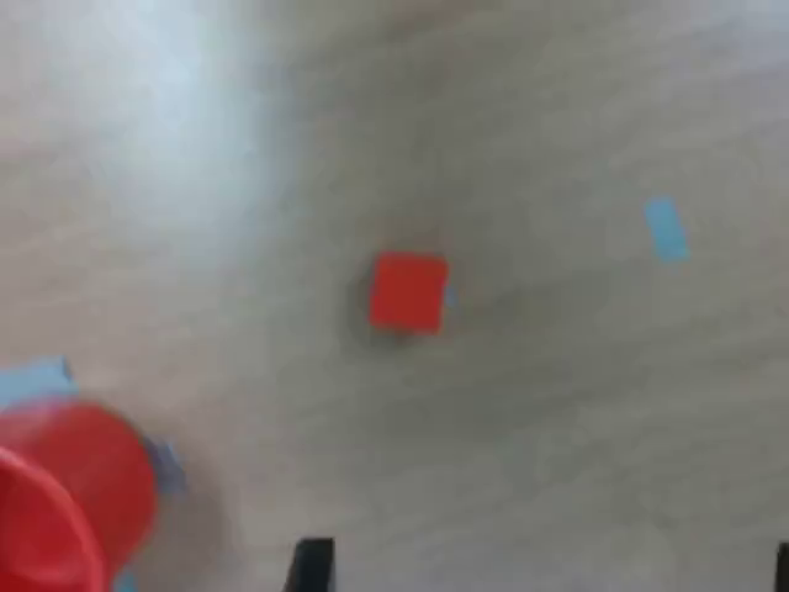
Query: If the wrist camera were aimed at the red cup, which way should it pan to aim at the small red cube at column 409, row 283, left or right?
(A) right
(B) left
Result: (A) right
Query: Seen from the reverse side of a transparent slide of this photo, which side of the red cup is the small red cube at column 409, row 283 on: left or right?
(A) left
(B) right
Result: (A) left
